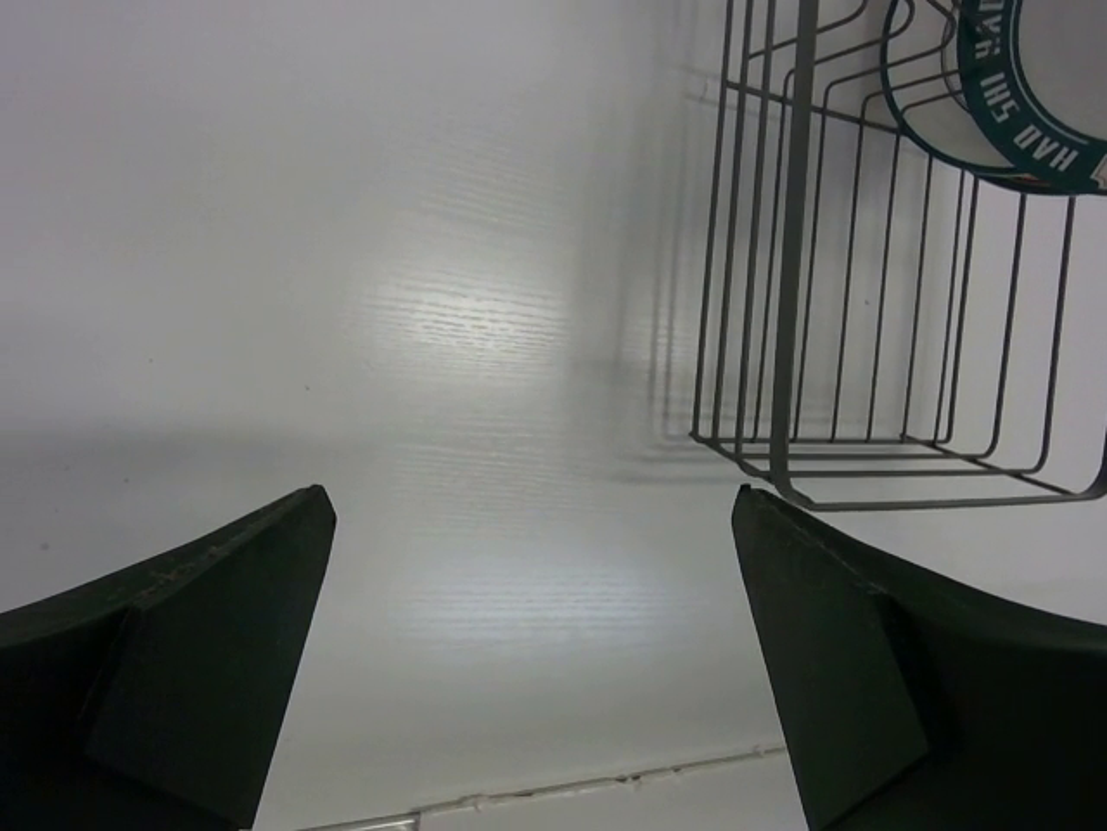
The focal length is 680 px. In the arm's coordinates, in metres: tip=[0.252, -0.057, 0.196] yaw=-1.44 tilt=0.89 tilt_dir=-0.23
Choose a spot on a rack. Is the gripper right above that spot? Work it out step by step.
Rack: pixel (886, 367)
Spot straight below the gripper: (384, 437)
Offset right in the image: about 0.323 m
Offset up in the image: about 0.033 m
Image right, in the arm's axes = (cos(yaw), sin(yaw)) = (cos(-1.44), sin(-1.44)) = (0.130, -0.991)
Image up, in the arm's axes = (-sin(yaw), cos(yaw)) = (0.991, 0.130)
Move = offset right * image right + offset up * image up = 0.323 * (0.130, -0.991) + 0.033 * (0.991, 0.130) = (0.075, -0.316) m
New position = tip + move = (0.252, -0.057) + (0.075, -0.316) = (0.327, -0.373) m
Distance to move = sqrt(0.075^2 + (-0.316)^2) = 0.325 m
Lined up (within 0.02 m)? 0.325 >= 0.02, so no
